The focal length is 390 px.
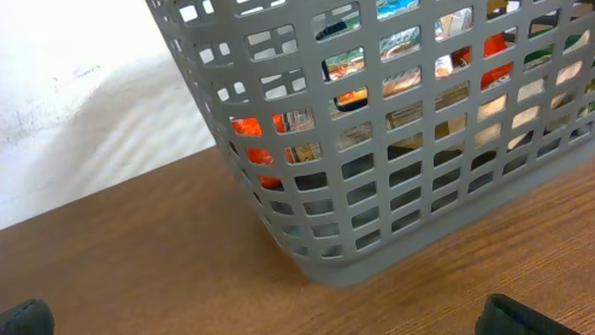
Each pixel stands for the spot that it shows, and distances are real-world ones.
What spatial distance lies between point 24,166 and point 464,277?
0.577 m

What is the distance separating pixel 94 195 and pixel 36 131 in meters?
0.120

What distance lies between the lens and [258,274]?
0.362 meters

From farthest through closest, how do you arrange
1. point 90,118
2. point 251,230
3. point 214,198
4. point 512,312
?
point 90,118 → point 214,198 → point 251,230 → point 512,312

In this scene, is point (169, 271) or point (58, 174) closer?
point (169, 271)

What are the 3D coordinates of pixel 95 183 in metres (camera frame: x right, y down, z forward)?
(-0.311, 0.025, 0.588)

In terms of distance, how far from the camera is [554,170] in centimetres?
37.3

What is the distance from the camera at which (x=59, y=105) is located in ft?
1.724

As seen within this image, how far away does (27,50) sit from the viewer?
486mm

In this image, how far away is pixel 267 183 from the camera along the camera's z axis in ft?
0.877

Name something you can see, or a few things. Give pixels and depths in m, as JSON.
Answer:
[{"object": "white wall", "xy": [17, 84], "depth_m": 0.498}, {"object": "container", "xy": [414, 145], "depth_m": 0.272}]

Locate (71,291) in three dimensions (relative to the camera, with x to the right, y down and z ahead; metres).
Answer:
(-0.241, 0.131, 0.400)

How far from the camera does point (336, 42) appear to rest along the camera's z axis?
205 millimetres

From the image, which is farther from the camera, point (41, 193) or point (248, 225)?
point (41, 193)

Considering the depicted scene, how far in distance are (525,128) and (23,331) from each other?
334 millimetres

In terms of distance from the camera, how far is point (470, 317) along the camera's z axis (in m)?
0.277

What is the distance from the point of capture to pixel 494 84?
27.1 cm

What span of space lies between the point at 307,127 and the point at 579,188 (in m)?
0.290
